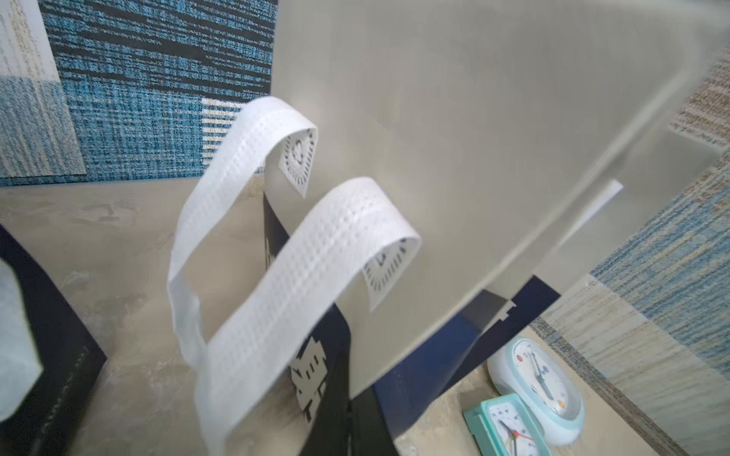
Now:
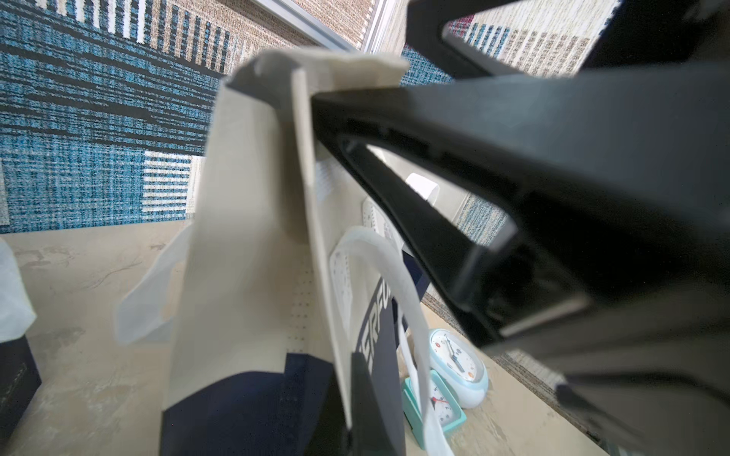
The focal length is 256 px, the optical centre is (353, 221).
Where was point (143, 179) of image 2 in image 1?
[201, 130]
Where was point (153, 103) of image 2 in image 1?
[207, 40]
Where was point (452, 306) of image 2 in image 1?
moved
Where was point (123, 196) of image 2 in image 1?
[184, 148]
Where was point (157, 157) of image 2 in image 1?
[214, 105]
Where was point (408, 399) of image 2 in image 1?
[482, 425]
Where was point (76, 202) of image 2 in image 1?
[141, 153]
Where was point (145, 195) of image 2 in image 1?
[205, 147]
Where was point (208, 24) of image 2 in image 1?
out of view
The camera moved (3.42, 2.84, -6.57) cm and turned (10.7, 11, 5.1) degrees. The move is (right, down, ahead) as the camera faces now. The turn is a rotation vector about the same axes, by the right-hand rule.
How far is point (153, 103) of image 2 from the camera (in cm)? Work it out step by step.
In image 1: (207, 40)
Lens distortion: small, but non-square pixels can throw off triangulation
Depth ≈ 39.2 cm
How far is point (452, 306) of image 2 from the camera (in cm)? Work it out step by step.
In image 1: it moved, so can't triangulate
Depth ≈ 7.2 cm
